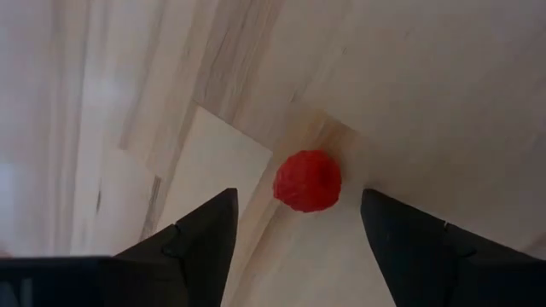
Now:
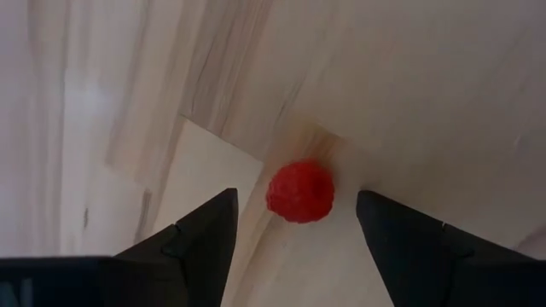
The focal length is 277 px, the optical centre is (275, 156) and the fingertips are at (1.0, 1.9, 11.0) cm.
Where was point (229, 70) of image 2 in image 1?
[243, 59]
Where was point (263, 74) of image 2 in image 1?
[275, 64]
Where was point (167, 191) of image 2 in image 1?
[176, 179]
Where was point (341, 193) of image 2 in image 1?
[348, 184]
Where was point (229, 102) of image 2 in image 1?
[241, 90]
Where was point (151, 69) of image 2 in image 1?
[167, 57]
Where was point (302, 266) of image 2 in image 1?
[305, 256]
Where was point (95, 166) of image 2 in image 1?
[108, 151]
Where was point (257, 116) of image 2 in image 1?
[268, 105]
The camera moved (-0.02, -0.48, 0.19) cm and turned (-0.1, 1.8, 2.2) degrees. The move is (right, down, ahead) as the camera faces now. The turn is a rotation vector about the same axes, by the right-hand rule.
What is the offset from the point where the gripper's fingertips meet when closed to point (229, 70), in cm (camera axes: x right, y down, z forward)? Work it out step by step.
In image 1: (243, 59)
Lens distortion: small
Corrected for the turn = (243, 59) rotated by (0.1, -1.8, -2.2) degrees = (230, 60)
Shift in y = 60 - 70 = -10 px
Pixels from centre = 60 - 156 = -96 px
Depth = (focal length * move down - pixels from centre * move ahead) / shift = (277 * (-0.48) - (-96) * 0.19) / (-10) = (-132.96 - (-18.24)) / (-10) = -114.72 / (-10) = 11.5 cm
Right of the camera = (x - centre x) * depth / focal length = (229 - 275) * 11.5 / 277 = -1.9 cm
Down from the camera = (y - centre y) * depth / focal length = (70 - 156) * 11.5 / 277 = -3.6 cm
From the fingertips = (right, down, depth) - fingertips = (-1.9, -3.6, 11.5) - (1.0, 1.9, 11.0) = (-2.9, -5.5, 0.5) cm
Between the fingers? no
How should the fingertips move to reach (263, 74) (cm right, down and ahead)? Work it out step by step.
In image 1: (275, 64)
Lens distortion: small, but the shift is too small to rely on once the turn is undone
Estimated depth ≈ 10.4 cm
Right of the camera = (x - centre x) * depth / focal length = (263 - 275) * 10.4 / 277 = -0.5 cm
Down from the camera = (y - centre y) * depth / focal length = (74 - 156) * 10.4 / 277 = -3.1 cm
From the fingertips = (right, down, depth) - fingertips = (-0.5, -3.1, 10.4) - (1.0, 1.9, 11.0) = (-1.5, -5.0, -0.6) cm
Between the fingers? no
